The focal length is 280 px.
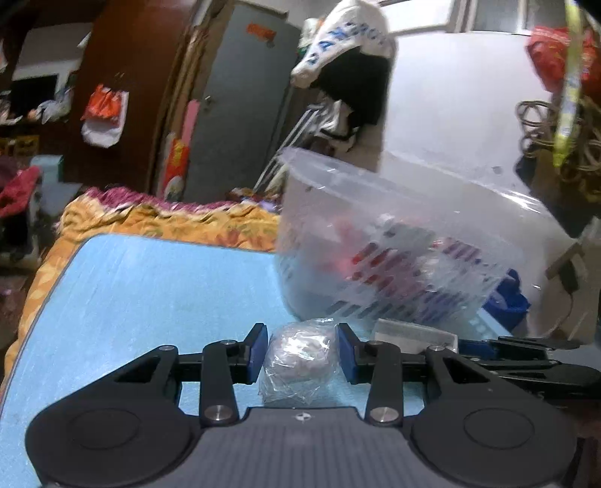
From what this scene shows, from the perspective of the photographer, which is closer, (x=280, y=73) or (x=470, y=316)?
(x=470, y=316)

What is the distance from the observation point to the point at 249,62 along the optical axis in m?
1.989

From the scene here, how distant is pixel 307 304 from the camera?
0.242 meters

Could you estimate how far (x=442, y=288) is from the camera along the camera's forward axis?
25.0 centimetres

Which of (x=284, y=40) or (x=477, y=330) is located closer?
(x=477, y=330)

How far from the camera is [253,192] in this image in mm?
1726

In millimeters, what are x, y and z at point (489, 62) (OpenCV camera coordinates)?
(708, -767, 649)

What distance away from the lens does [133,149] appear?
1737 millimetres

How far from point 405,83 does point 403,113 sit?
0.174m

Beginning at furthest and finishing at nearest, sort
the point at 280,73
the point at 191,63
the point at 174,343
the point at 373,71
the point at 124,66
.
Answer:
1. the point at 280,73
2. the point at 191,63
3. the point at 124,66
4. the point at 373,71
5. the point at 174,343

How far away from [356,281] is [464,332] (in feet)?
0.708

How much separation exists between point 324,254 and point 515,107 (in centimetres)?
95.4

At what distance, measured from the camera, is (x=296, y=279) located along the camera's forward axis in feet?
0.790

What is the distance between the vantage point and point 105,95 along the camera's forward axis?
1.385 meters

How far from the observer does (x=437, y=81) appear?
88.9 centimetres

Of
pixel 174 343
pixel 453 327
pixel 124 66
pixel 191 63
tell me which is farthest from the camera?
pixel 191 63

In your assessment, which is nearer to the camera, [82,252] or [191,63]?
[82,252]

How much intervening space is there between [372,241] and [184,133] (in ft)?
8.275

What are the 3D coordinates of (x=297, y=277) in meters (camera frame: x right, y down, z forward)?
(-0.003, 0.010, 0.239)

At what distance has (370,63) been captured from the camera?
107.3 cm

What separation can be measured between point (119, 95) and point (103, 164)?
55.4 centimetres

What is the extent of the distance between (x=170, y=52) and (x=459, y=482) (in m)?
2.394

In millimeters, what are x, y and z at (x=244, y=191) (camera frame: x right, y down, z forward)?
(-347, -468, 1671)
